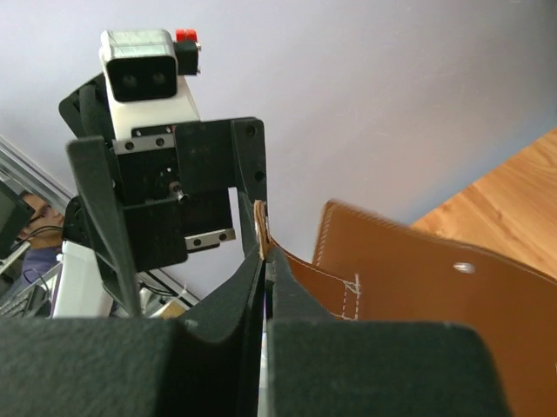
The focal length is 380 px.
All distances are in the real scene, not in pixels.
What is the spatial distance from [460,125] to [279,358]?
2.392ft

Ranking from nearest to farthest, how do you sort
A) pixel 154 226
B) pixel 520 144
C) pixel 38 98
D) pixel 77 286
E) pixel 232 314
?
1. pixel 232 314
2. pixel 154 226
3. pixel 77 286
4. pixel 38 98
5. pixel 520 144

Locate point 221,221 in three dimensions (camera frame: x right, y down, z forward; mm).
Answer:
(-43, 10, 287)

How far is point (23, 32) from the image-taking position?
580 mm

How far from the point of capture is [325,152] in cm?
68.6

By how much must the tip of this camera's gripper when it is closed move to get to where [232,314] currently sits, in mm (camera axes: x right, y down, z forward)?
(-6, 4, -68)

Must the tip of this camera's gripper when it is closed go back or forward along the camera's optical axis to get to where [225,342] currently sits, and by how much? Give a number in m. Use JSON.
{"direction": "back", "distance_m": 0.102}

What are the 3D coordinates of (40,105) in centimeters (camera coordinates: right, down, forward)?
(-40.0, -17.4, 63.0)

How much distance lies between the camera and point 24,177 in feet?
2.169

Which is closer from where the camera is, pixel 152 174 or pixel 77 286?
pixel 152 174

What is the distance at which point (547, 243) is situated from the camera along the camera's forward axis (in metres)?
0.497

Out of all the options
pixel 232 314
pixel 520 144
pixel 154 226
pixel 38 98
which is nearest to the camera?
pixel 232 314

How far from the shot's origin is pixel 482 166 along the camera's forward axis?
27.41 inches

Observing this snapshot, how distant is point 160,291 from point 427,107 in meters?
0.627

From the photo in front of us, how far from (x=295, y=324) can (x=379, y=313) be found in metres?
0.177

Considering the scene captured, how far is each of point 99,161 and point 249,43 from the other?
454 mm

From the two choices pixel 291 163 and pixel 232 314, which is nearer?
pixel 232 314

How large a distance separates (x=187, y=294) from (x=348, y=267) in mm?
668

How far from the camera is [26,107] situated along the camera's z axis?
0.630 metres

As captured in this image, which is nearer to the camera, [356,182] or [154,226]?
[154,226]

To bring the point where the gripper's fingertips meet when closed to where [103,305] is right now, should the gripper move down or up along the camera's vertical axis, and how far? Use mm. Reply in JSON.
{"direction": "down", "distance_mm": 83}

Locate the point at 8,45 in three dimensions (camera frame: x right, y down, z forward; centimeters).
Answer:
(-42.4, -25.7, 58.7)

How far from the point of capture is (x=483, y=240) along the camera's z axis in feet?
1.888

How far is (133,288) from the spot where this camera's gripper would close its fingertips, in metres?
0.102

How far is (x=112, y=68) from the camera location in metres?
0.225

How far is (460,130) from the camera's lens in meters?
0.667

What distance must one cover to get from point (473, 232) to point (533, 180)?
0.125 meters
